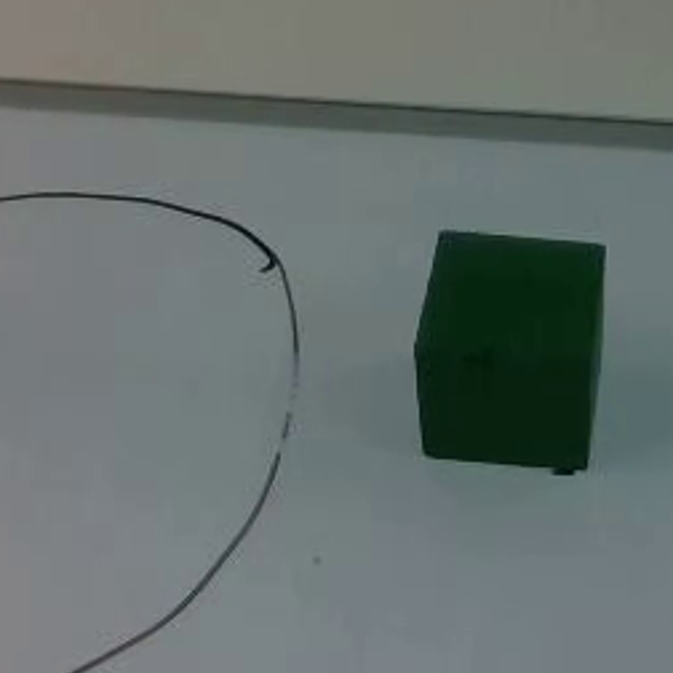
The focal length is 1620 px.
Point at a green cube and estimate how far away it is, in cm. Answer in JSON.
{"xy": [508, 348], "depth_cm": 44.8}
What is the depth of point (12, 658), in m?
0.440
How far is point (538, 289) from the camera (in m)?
0.462
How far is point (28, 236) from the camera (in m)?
0.553
